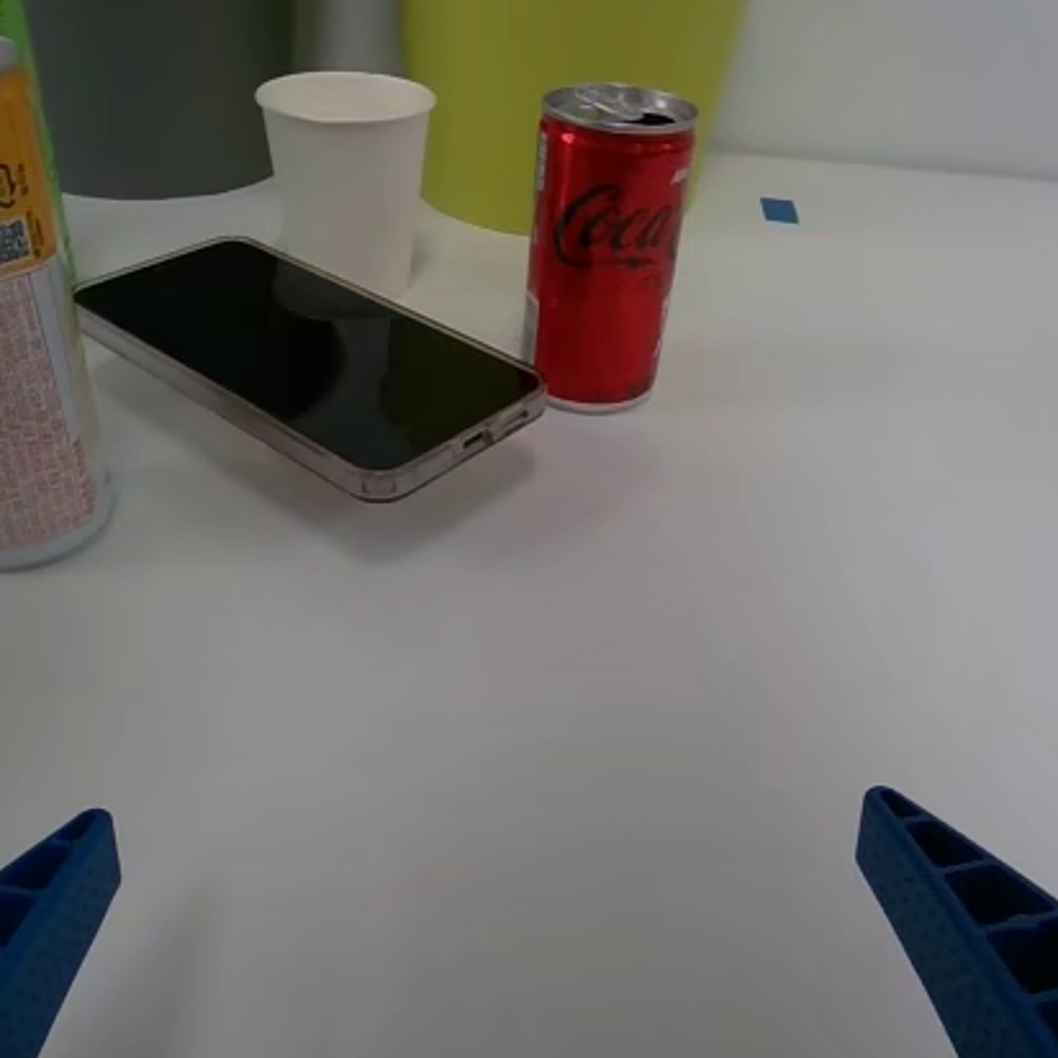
Query: Is the red can more than 0.08 meters wide, edge to edge?
Options: No | Yes
Result: No
Query: Let me know the length of the red can.
Options: 0.053 meters | 0.025 meters | 0.234 meters | 0.111 meters
Result: 0.111 meters
Query: Estimate the camera's range to the phone.
Options: 0.318 meters | 0.163 meters
Result: 0.318 meters
Query: Could you estimate how far the red can is from the camera?
Options: 0.199 meters | 0.333 meters
Result: 0.333 meters
